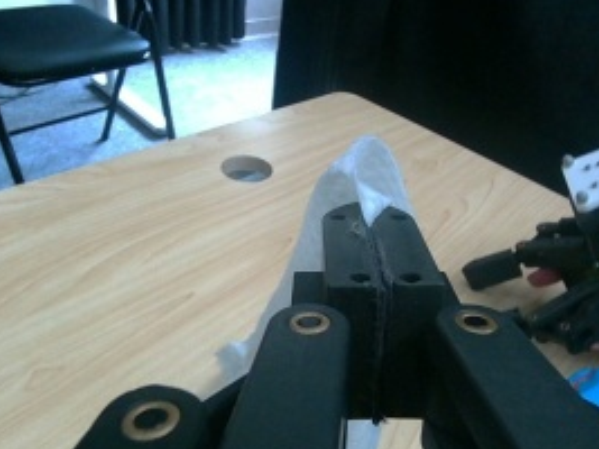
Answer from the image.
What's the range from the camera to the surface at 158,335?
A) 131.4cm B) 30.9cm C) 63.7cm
B
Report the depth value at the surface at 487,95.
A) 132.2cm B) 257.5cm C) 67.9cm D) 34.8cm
A
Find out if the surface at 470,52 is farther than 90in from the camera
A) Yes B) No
B
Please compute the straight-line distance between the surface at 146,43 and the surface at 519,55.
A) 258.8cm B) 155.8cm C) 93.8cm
C
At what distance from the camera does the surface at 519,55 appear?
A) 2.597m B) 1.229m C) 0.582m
B
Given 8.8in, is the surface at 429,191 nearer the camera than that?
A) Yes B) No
B
